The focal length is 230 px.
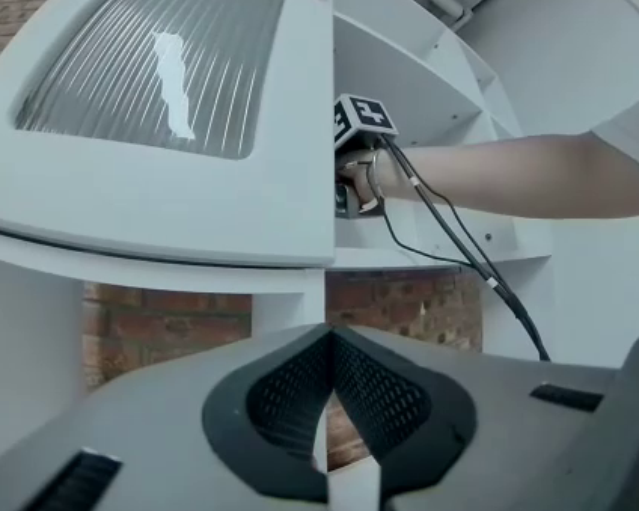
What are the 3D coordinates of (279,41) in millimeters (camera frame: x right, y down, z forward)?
(-40, -187, 146)

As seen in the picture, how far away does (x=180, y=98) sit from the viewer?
0.118 meters

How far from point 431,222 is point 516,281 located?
36.1 cm

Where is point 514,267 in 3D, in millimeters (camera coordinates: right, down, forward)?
(587, 62, 565)

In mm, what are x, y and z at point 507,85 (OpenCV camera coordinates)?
(903, -773, 684)

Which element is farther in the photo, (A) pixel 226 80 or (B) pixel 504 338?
(B) pixel 504 338

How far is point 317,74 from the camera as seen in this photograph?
0.518 ft

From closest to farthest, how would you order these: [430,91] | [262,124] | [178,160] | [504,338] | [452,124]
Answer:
[178,160], [262,124], [430,91], [452,124], [504,338]

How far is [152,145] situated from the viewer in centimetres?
11.1

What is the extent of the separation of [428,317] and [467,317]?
0.245 metres

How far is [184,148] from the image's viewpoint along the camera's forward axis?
11.9 cm

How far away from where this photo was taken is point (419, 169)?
0.230 meters

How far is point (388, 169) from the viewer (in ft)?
0.823

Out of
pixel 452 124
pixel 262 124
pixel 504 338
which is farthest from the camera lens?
pixel 504 338

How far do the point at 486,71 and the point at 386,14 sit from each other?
42.1cm

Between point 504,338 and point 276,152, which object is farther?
point 504,338

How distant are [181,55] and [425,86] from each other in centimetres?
39.9

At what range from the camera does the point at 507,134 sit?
1.397 ft

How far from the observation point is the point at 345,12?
368mm

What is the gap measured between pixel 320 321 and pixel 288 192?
92 millimetres

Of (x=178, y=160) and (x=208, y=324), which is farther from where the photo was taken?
(x=208, y=324)

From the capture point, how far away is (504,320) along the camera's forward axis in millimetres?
603

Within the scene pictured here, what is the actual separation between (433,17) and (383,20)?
14.3 centimetres
